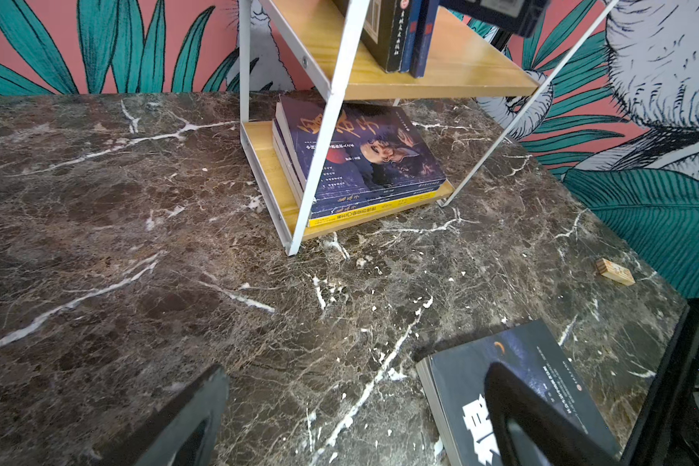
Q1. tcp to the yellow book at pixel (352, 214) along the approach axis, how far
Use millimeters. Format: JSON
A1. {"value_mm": 247}

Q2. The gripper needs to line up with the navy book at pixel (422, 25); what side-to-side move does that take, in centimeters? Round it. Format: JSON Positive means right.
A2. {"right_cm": 5}

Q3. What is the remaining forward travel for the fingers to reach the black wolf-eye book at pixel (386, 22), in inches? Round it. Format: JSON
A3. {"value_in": 6}

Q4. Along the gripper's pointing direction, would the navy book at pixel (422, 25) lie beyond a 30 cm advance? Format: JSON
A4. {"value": false}

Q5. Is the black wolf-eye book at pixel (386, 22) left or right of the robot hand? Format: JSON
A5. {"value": "right"}

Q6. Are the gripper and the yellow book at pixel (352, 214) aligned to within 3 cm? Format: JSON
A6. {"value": false}

